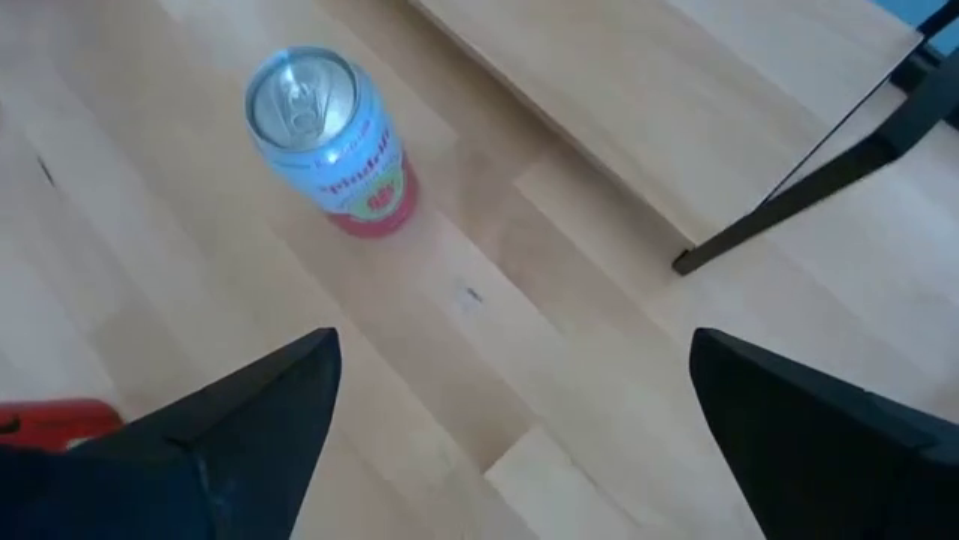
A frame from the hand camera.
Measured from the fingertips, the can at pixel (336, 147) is 15.4 cm away.
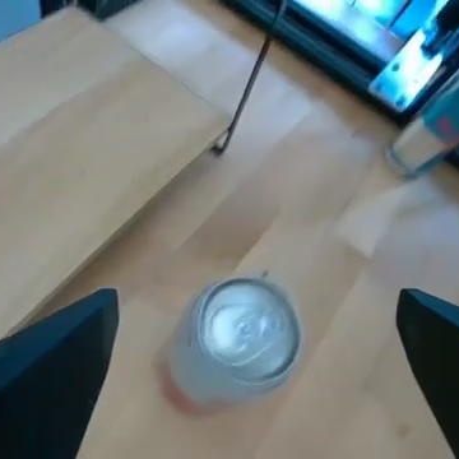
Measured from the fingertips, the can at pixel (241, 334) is 9.5 cm away.
